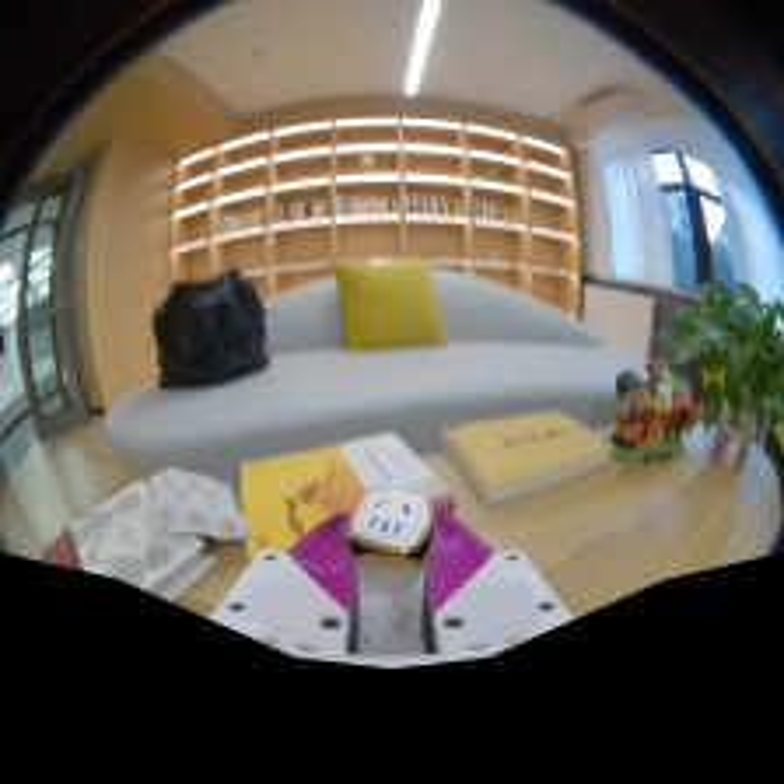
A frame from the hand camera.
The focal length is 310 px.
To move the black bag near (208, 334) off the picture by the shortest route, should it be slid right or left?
left

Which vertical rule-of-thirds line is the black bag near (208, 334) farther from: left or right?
right

